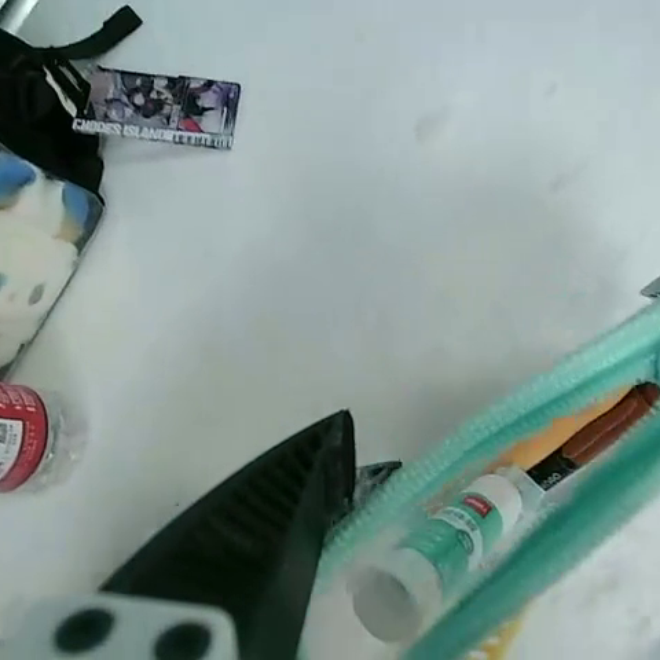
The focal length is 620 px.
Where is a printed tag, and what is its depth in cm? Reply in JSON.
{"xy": [164, 109], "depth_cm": 39.5}
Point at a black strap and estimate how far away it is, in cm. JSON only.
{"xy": [102, 36], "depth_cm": 44.4}
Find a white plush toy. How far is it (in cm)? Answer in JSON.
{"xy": [6, 263], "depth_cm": 35.9}
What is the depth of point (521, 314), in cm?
31.9
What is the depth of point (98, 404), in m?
0.38
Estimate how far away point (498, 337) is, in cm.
32.0
